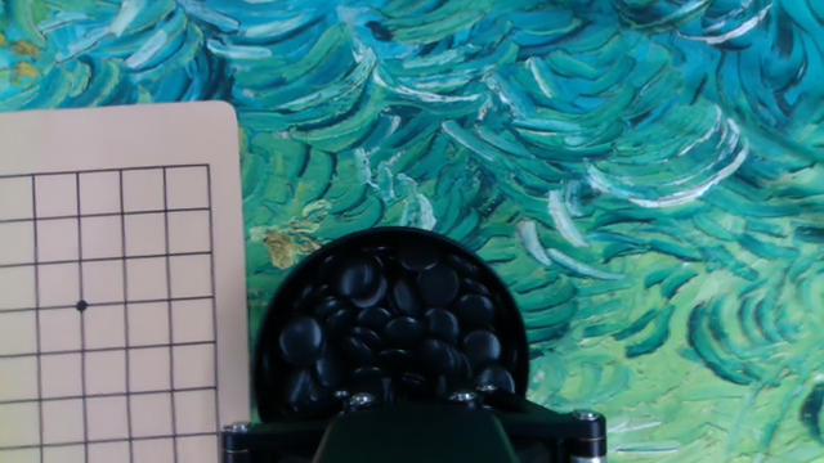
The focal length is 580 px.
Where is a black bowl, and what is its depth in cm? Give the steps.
Position in the image: (393, 308)
Edges: (258, 333), (516, 305)
Span in pixels = sqrt((516 - 258)**2 + (333 - 305)**2) = 260 px
True span ~ 12.4 cm
Depth = focal length * true span / span in pixels = 580 * 12.4 / 260 = 27.7 cm
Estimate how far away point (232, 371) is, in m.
0.313
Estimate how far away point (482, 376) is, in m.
0.284
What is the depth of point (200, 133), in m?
0.318
